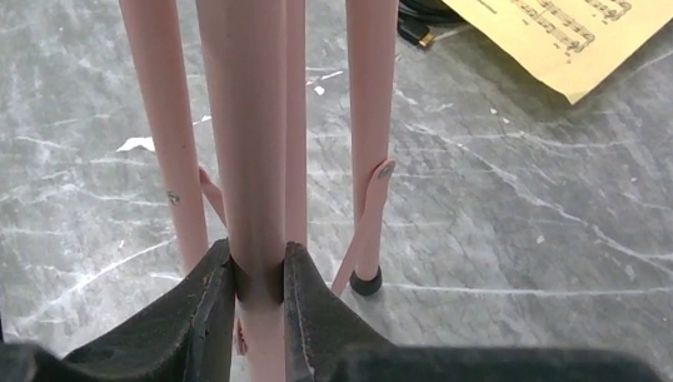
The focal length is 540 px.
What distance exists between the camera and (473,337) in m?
0.335

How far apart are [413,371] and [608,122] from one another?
39.9 cm

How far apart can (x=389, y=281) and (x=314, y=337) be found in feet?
0.884

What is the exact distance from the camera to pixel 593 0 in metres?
0.391

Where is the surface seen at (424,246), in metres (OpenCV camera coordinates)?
(0.055, 0.035, 0.354)

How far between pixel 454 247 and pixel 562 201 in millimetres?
77

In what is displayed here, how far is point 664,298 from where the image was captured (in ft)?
1.129

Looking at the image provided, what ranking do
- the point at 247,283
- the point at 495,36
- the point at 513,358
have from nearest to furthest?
the point at 513,358, the point at 247,283, the point at 495,36

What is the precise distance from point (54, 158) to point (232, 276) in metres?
0.312

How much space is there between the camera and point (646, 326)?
0.338 m

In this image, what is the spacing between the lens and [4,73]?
1.315ft

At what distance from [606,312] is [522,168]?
0.101 meters

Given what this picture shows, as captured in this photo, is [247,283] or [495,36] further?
[495,36]

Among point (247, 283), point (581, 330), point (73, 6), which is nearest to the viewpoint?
point (247, 283)

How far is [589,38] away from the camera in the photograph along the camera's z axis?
37.7 cm

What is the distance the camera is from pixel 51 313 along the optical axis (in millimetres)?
336

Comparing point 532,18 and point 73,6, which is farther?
point 73,6

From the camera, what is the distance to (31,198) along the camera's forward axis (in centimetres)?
36.4

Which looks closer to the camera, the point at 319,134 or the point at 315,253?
the point at 315,253

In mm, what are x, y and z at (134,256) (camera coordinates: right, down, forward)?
(-135, 43, 350)

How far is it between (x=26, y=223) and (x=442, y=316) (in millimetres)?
285

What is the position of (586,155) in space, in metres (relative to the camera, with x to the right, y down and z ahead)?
(0.164, -0.023, 0.376)

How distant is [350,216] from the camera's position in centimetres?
36.0
